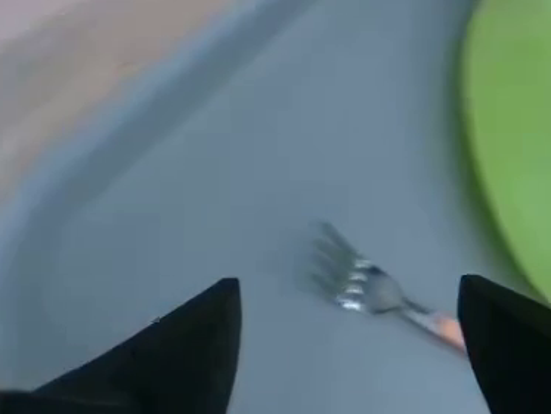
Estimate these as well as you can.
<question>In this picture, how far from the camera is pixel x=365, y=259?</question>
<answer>The depth is 232 mm.</answer>
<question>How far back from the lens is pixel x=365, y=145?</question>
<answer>243 mm or so.</answer>
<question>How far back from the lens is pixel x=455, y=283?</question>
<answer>Looks like 263 mm.</answer>
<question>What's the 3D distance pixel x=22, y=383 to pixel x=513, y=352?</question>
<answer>~147 mm</answer>
